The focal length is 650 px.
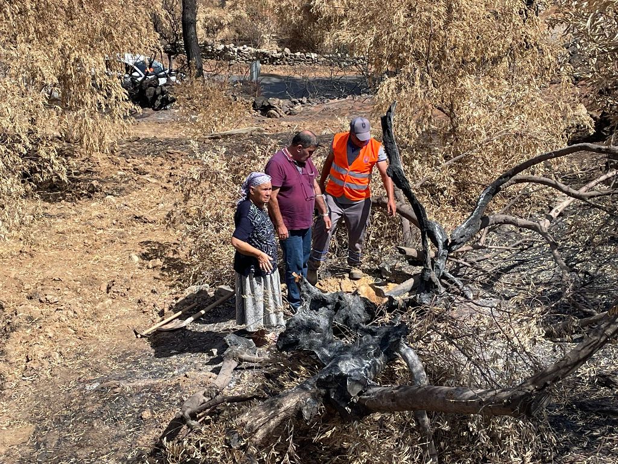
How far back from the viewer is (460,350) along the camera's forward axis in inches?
143

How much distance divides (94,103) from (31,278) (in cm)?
391

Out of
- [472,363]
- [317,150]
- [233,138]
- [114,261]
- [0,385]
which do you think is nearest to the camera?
[472,363]

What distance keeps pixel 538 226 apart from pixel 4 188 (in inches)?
238

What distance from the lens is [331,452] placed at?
3656mm

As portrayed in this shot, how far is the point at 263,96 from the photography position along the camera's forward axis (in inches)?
767

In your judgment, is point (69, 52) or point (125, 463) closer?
point (125, 463)

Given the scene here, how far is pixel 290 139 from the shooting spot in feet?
40.2

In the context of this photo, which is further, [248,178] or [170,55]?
[170,55]

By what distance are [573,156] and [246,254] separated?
7.09m

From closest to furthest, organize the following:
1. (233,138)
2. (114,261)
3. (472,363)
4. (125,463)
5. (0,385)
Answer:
(472,363), (125,463), (0,385), (114,261), (233,138)

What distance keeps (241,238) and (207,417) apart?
4.79 feet

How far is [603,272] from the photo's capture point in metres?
5.89

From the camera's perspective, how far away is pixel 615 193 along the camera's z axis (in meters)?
5.55

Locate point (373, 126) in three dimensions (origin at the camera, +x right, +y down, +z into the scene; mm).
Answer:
(1037, -1683, 10344)

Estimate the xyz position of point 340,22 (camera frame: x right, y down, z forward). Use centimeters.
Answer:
(91, -615, 1897)

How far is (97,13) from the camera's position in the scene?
404 inches

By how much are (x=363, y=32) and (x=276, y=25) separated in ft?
65.3

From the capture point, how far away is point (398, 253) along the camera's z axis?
7.11 m

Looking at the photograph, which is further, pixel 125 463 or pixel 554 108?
pixel 554 108

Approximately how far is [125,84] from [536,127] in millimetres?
12995

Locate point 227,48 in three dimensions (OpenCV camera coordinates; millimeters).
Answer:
(-3241, -7338, 25844)

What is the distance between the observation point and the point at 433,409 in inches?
123
